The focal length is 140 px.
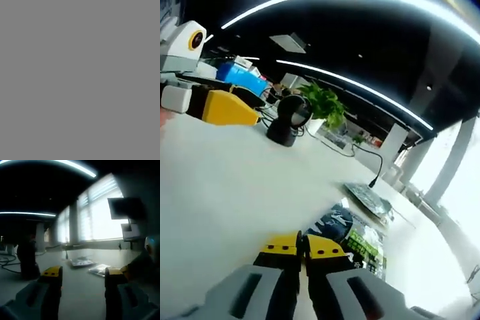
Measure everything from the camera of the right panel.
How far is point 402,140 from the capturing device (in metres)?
4.754

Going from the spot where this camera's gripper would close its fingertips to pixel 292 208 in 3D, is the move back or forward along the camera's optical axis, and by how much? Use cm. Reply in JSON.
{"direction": "forward", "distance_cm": 3.3}

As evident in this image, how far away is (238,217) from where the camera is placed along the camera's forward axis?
0.101m

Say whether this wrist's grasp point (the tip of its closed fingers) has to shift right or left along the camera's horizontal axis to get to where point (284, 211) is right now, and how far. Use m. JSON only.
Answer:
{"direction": "left", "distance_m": 0.041}

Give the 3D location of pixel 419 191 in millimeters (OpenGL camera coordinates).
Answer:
(2020, -615, -2299)

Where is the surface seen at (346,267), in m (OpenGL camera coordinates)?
(0.016, -0.057, -0.058)

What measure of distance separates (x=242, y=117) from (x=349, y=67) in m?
3.968

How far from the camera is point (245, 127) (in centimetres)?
31.6

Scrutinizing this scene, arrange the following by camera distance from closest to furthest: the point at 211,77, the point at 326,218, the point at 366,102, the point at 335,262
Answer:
the point at 335,262, the point at 326,218, the point at 211,77, the point at 366,102

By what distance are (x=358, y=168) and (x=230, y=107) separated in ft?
2.196

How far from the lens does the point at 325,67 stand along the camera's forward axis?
375.3 centimetres

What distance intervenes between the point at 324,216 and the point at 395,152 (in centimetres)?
553.5

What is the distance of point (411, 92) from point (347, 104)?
3.166 meters

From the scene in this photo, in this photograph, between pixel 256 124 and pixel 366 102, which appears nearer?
pixel 256 124

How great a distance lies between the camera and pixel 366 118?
17.878 feet

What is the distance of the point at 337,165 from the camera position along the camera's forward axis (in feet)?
1.632

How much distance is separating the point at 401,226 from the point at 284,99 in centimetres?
45.3

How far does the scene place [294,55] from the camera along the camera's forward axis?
3.768 metres

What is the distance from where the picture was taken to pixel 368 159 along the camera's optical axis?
111.2 cm

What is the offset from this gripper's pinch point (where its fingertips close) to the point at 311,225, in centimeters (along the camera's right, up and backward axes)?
(-1.1, -1.5, -2.1)

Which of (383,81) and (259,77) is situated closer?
(259,77)

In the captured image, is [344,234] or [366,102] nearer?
[344,234]

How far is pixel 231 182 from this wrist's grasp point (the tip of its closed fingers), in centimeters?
10.6

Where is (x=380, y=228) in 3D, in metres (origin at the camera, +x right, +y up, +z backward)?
(0.120, -0.131, -0.234)

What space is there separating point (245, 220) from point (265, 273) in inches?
2.65

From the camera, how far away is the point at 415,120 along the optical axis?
11.876 ft

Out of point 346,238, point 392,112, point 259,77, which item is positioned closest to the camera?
point 346,238
